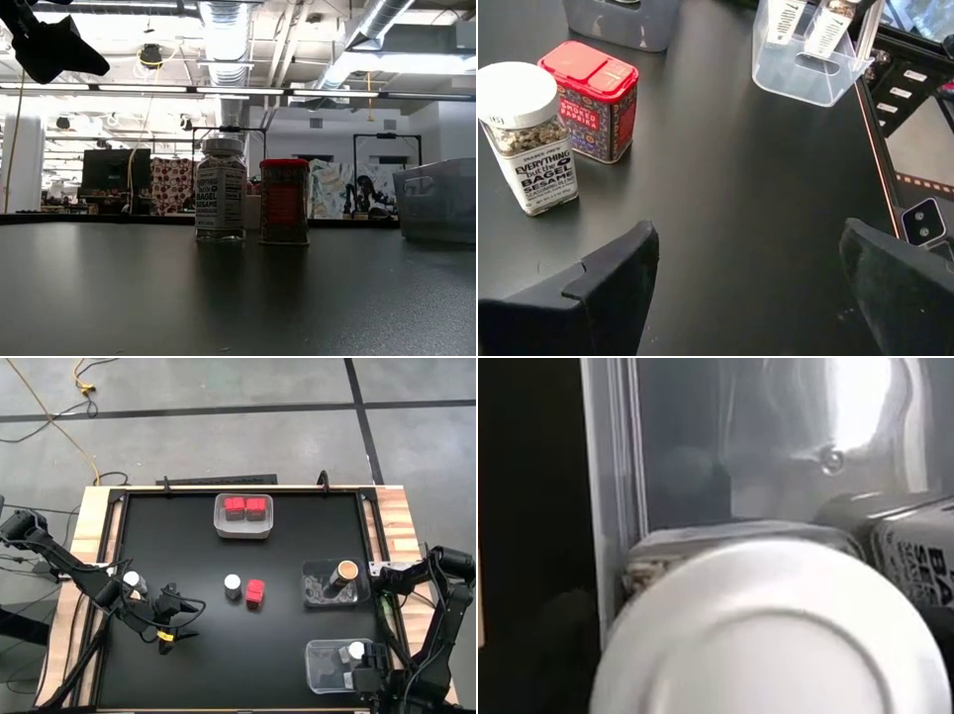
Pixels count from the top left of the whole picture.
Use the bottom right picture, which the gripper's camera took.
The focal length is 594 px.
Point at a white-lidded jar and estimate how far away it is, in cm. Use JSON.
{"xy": [769, 703], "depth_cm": 7.2}
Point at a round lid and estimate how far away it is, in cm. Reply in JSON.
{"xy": [649, 638], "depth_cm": 7.4}
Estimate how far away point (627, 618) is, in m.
0.07
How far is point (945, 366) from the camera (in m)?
0.19
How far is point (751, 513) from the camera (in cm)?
18.9
